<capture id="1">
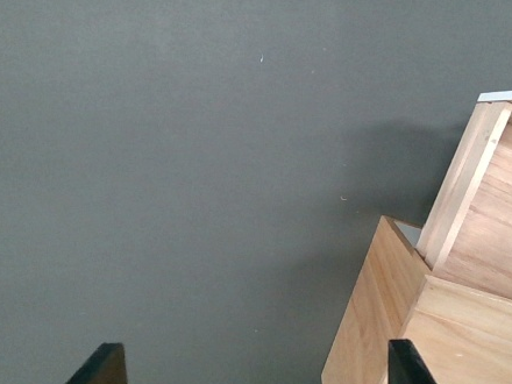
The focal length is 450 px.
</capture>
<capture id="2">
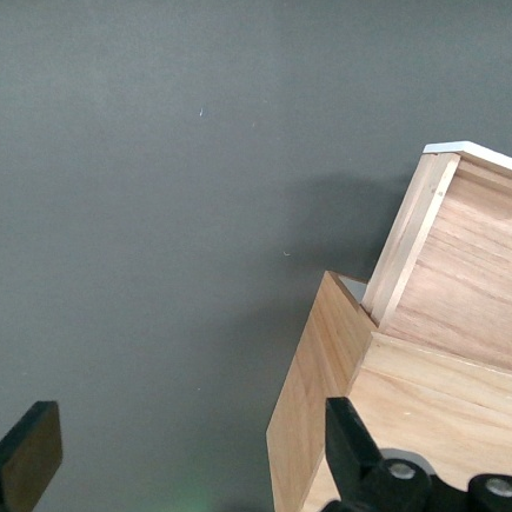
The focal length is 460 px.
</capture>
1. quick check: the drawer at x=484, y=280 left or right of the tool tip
right
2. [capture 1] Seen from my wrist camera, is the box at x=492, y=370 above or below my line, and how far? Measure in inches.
down: 5
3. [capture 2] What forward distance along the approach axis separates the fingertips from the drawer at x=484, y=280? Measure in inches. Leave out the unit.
12
